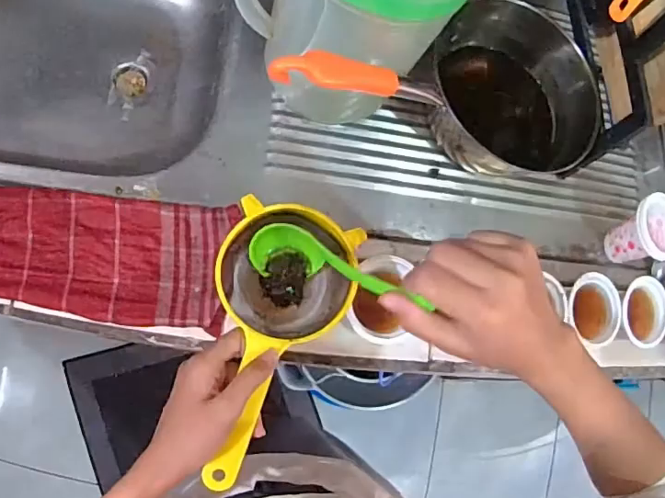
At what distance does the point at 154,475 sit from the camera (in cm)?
34.5

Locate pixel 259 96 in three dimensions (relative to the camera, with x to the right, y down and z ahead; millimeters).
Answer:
(-75, -159, 575)

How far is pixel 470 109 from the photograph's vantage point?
24.35 inches

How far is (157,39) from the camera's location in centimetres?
69.0

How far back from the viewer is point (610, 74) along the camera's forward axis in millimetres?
556

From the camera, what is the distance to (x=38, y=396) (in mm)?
1241

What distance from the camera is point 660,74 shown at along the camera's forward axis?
0.500 m

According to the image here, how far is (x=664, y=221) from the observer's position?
57.9cm

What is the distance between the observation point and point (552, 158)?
24.52 inches

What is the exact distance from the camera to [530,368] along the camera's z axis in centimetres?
32.6
